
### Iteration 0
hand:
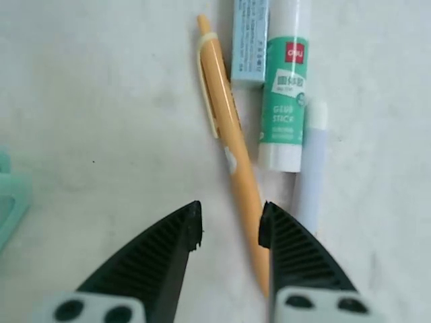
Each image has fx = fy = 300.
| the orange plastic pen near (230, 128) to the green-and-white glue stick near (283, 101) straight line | 3 centimetres |
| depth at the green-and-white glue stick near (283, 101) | 13 centimetres |
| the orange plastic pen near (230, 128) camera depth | 14 centimetres |

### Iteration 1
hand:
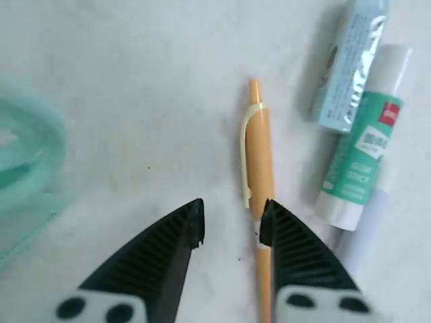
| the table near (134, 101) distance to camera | 14 centimetres |
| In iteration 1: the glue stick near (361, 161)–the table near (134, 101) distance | 10 centimetres |

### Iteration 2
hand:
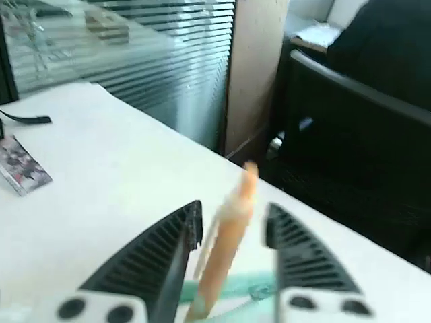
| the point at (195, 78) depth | 116 centimetres |
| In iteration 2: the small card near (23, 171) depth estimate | 44 centimetres |
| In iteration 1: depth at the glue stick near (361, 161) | 13 centimetres |
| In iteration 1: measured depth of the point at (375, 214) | 14 centimetres |
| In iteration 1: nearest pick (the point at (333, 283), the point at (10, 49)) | the point at (333, 283) |
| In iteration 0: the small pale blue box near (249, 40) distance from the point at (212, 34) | 2 centimetres |
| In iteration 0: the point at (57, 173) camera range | 15 centimetres |
